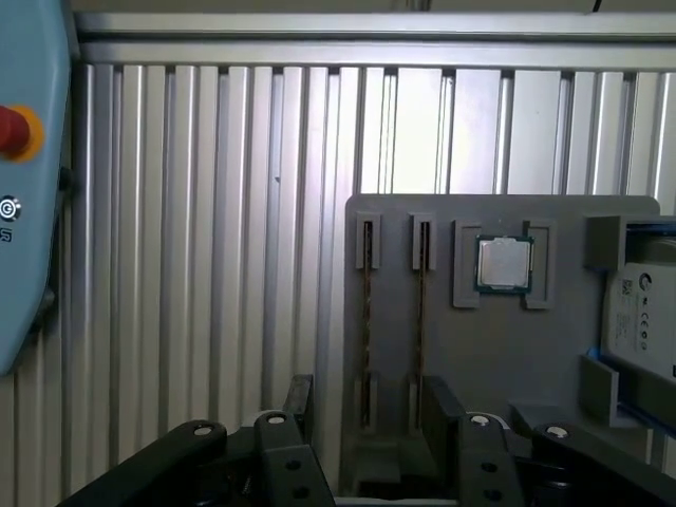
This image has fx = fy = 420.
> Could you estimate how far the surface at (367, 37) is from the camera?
29.1 cm
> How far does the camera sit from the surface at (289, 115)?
29.4 cm
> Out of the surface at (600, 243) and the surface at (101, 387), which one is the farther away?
The surface at (101, 387)
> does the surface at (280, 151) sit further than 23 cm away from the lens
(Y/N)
Y
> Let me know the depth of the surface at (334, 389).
30.2 cm
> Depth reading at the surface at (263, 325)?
30.4 cm
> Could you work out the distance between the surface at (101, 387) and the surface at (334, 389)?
17.9 cm
